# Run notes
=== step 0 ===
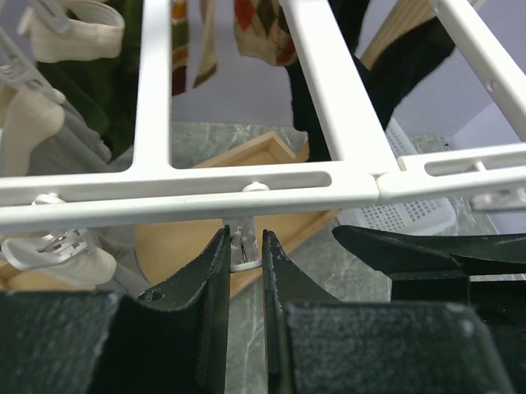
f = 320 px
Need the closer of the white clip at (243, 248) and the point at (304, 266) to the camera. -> The white clip at (243, 248), by the look of it.
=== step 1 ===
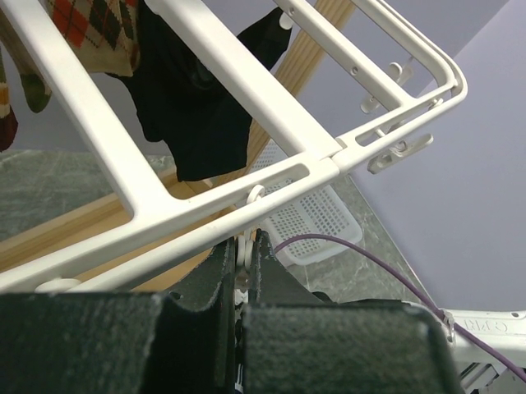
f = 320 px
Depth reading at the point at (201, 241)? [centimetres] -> I'd estimate 12.0 cm.
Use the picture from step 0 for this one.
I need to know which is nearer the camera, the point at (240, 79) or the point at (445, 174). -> The point at (445, 174), by the look of it.
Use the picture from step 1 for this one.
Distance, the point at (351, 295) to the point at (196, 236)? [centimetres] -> Estimated: 74.0 cm.
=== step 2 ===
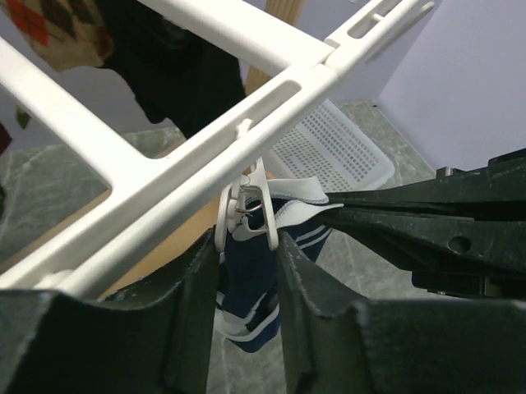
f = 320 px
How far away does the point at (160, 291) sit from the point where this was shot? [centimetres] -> I'd estimate 7.8 cm.
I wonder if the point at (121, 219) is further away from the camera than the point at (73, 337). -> yes
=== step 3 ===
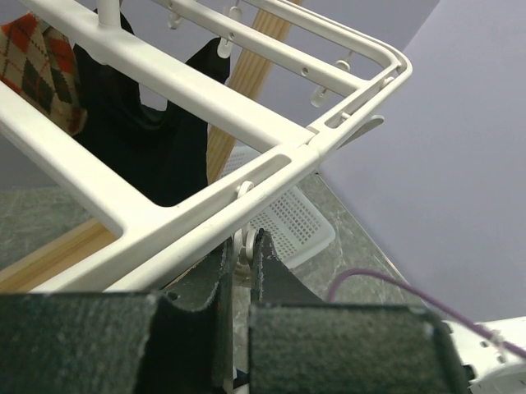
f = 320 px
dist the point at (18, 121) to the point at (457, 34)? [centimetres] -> Looks like 103.4 cm.
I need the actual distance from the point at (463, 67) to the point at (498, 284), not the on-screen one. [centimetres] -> About 58.5 cm apart.
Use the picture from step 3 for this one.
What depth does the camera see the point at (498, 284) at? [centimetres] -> I'd say 84.5 cm.
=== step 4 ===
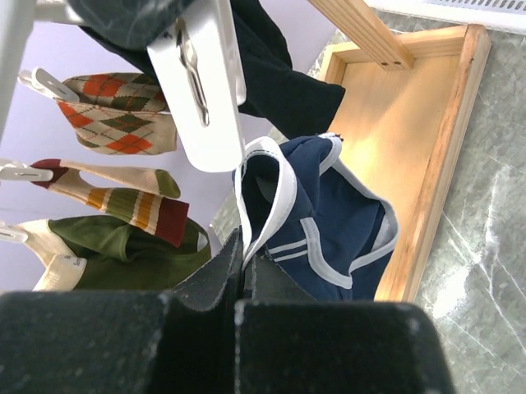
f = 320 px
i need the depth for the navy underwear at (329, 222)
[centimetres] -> About 20.3 cm.
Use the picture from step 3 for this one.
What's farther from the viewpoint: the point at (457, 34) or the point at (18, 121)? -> The point at (457, 34) is more distant.
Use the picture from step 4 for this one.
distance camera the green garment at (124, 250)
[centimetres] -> Estimated at 41.7 cm.
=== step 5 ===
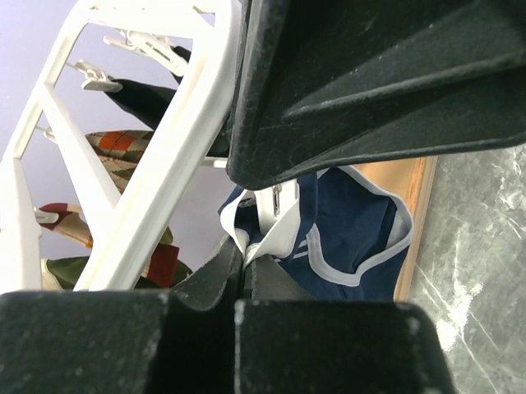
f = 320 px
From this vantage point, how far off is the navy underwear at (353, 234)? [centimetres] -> Looks like 21.8 cm.
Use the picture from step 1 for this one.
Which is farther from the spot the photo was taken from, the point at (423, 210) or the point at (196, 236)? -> The point at (423, 210) is the farther one.
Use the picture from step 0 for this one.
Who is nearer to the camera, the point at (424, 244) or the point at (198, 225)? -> The point at (424, 244), I think.
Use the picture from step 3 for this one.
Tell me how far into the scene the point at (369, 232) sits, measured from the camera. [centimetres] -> The point at (369, 232) sits about 110.7 cm away.
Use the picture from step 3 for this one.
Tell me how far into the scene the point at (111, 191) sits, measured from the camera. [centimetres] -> 11.0 cm.
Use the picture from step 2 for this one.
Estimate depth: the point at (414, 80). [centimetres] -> Looks like 99.2 cm.
